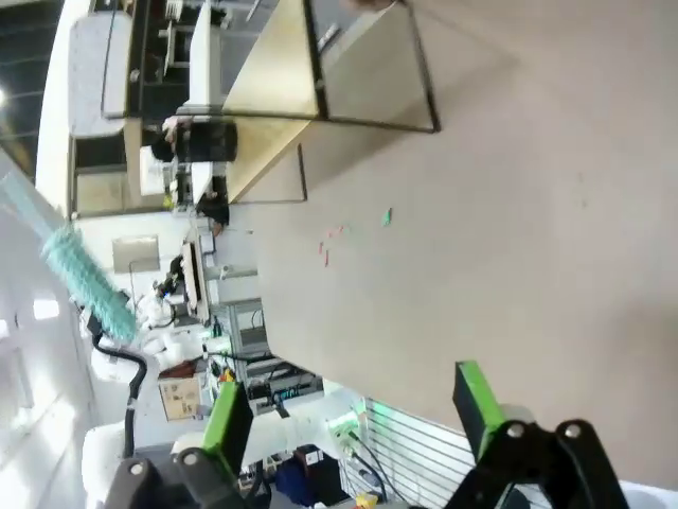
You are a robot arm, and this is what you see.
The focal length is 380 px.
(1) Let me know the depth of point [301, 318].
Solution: approximately 87.7 centimetres
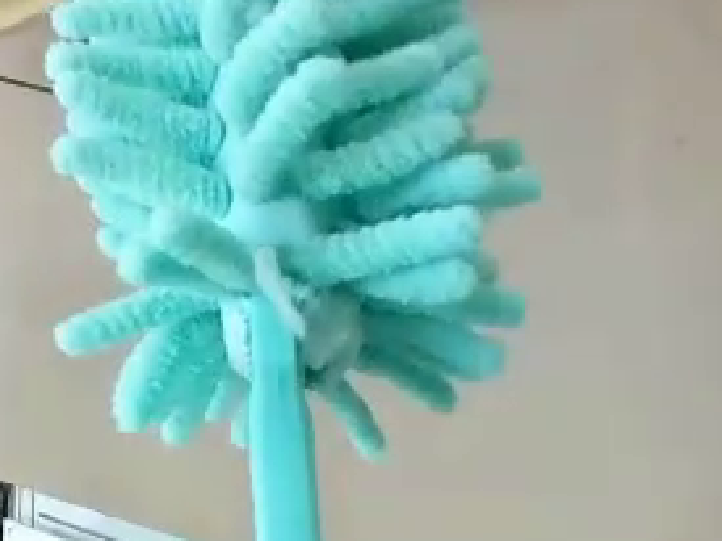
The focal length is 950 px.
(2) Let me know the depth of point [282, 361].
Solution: approximately 13.8 centimetres
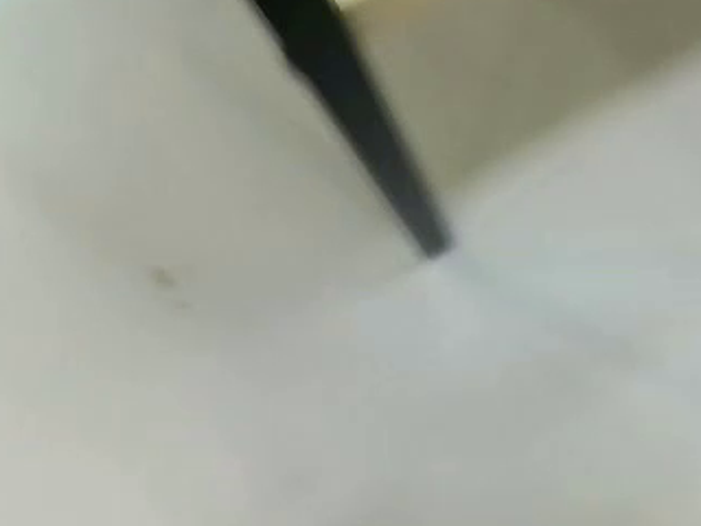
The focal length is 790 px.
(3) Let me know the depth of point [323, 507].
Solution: approximately 27.0 centimetres
